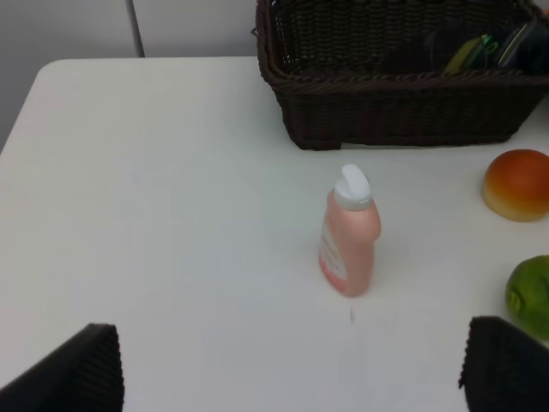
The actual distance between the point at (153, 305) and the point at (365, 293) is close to 17.5 centimetres.
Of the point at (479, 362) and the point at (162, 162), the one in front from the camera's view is the point at (479, 362).
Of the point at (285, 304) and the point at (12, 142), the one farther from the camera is the point at (12, 142).
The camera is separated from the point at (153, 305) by 42.5 centimetres.
